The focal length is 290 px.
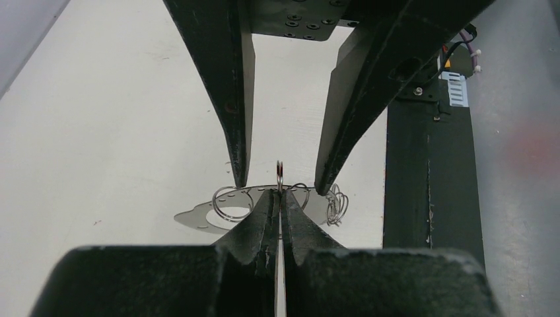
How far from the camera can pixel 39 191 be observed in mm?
449

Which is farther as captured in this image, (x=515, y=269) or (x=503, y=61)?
(x=503, y=61)

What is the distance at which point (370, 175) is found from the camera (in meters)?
0.42

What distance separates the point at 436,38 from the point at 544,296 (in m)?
0.42

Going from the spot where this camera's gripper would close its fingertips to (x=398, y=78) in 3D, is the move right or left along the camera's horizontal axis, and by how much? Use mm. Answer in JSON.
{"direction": "right", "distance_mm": 40}

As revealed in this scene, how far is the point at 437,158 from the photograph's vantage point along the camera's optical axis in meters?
0.43

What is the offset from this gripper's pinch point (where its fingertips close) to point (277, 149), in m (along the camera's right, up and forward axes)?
(-0.008, 0.035, 0.301)

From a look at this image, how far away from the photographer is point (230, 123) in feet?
0.38

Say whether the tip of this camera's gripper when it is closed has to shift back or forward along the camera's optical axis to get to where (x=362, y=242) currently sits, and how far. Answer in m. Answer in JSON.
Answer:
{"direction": "forward", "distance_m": 0.235}

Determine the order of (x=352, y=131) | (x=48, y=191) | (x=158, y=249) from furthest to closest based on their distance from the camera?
1. (x=48, y=191)
2. (x=352, y=131)
3. (x=158, y=249)

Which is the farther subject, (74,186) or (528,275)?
(74,186)

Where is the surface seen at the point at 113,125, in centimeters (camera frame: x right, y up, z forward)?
(-29.3, 6.1, 49.2)

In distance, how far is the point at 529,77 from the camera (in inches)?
18.63

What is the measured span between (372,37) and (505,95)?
0.50m

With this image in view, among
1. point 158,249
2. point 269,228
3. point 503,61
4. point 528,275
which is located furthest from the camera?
point 503,61

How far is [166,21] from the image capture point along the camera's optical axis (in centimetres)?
59.4

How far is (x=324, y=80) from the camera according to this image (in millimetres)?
500

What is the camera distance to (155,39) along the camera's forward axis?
0.57m

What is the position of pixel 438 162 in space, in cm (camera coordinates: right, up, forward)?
(23.0, -0.3, 42.4)

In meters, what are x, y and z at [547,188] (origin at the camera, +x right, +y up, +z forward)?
(0.369, -0.040, 0.397)

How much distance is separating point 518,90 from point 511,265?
0.29 m

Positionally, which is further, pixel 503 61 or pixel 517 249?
pixel 503 61

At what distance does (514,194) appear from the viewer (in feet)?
1.30

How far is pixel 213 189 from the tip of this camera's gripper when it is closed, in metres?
0.30

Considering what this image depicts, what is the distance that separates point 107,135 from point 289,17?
470mm

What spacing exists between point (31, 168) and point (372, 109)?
0.58 m

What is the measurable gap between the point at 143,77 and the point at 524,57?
68.0 centimetres
